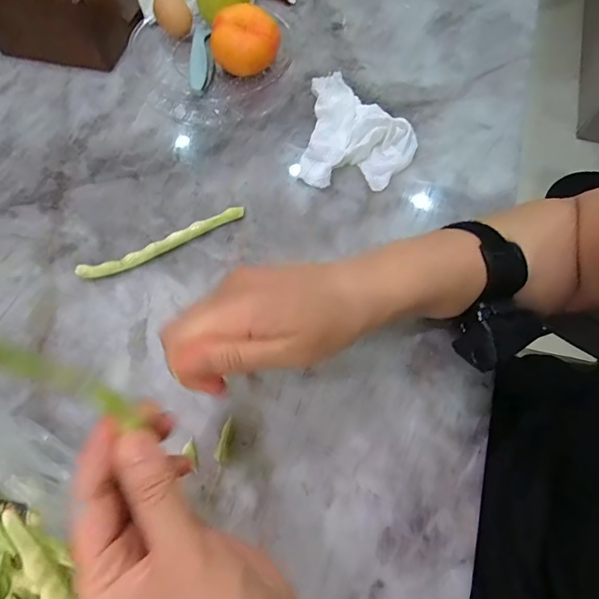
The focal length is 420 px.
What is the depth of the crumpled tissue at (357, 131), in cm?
44.4
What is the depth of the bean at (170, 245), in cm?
38.6
